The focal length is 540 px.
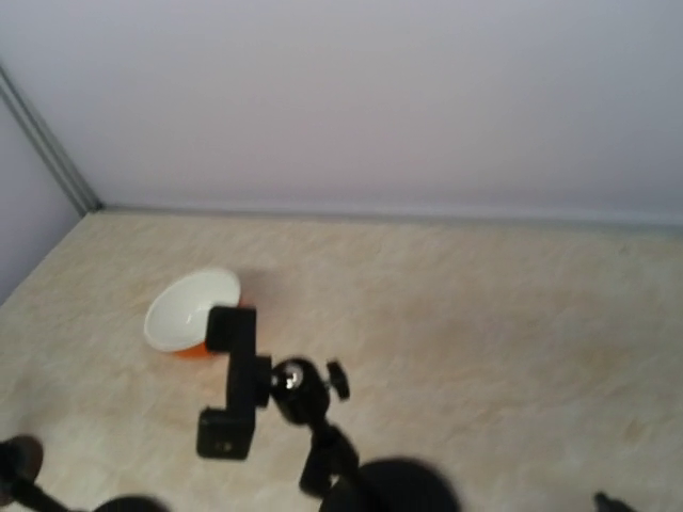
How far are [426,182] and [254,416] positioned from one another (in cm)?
47.7

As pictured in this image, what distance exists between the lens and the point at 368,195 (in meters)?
0.712

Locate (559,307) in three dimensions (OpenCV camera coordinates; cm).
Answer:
(21.5, 4.9, 50.1)

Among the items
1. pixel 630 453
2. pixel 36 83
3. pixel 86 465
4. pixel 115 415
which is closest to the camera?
pixel 630 453

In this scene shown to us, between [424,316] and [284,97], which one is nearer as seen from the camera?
[424,316]

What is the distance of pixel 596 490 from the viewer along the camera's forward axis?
0.365 meters

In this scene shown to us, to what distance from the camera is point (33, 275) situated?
2.868ft

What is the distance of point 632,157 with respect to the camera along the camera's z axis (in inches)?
20.33

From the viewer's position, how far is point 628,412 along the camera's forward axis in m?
0.401

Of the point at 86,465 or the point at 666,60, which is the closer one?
the point at 666,60

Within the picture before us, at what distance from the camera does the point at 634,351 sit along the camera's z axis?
1.439 feet

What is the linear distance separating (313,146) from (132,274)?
329 millimetres

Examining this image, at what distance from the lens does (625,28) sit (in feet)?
1.420

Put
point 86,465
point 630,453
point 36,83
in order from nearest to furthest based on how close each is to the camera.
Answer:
point 630,453
point 86,465
point 36,83

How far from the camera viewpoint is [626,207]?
1.836ft

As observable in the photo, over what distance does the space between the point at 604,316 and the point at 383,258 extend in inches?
10.07

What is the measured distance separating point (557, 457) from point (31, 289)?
0.823 metres

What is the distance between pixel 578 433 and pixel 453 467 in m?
0.105

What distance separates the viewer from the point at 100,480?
20.09 inches

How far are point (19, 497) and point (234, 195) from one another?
56.0cm

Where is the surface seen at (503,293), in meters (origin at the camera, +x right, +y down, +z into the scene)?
(0.169, 0.038, 0.537)

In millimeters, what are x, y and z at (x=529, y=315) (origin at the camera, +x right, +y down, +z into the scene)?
(186, 57, 506)

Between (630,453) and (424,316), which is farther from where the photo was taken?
(424,316)
